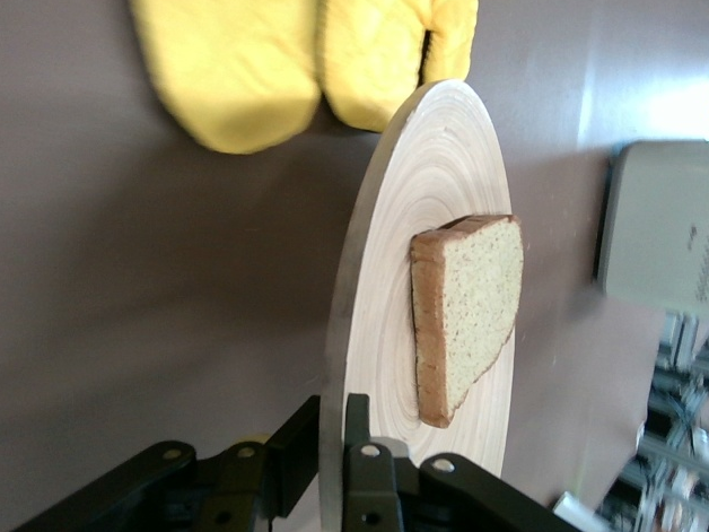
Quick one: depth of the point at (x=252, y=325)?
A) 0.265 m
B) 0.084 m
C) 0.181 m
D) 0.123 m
A
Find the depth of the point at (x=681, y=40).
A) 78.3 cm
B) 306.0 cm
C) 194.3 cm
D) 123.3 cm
A
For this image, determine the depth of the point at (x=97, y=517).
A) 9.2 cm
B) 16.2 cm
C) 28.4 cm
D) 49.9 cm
A
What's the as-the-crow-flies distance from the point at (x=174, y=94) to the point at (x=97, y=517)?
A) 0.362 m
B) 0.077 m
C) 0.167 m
C
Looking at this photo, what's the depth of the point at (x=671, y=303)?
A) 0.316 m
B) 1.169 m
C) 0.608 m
C
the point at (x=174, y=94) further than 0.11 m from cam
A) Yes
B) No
A
